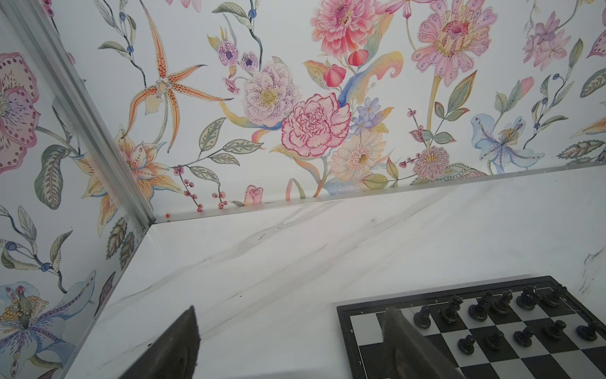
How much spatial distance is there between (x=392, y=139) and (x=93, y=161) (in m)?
0.647

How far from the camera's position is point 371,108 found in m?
0.521

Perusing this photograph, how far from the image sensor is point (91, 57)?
0.398m

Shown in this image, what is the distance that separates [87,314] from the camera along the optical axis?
1.344ft

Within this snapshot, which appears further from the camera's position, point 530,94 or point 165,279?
point 530,94

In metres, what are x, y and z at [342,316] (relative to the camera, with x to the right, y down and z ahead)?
(0.055, 0.165, 0.331)

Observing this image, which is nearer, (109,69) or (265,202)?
(109,69)

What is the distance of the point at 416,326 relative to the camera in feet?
1.036

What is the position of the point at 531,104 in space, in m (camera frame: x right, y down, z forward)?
(0.517, -0.179, 0.559)

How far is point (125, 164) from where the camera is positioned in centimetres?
50.2

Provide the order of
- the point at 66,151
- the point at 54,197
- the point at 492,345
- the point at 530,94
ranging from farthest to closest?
the point at 530,94 > the point at 66,151 > the point at 54,197 > the point at 492,345

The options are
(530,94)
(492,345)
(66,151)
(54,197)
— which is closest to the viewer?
(492,345)

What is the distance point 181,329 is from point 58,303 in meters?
0.476

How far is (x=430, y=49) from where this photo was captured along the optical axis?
18.66 inches

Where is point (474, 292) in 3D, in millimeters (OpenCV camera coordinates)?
(245, 138, 349)

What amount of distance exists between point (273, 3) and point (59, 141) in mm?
437

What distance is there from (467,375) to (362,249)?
210mm

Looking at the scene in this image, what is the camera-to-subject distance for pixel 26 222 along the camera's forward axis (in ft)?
1.079

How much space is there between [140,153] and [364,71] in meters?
0.507

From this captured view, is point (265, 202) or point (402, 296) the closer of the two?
point (402, 296)

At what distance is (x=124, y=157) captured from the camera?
0.500 meters

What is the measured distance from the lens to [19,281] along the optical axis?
0.313 m

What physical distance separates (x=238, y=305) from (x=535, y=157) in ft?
2.587
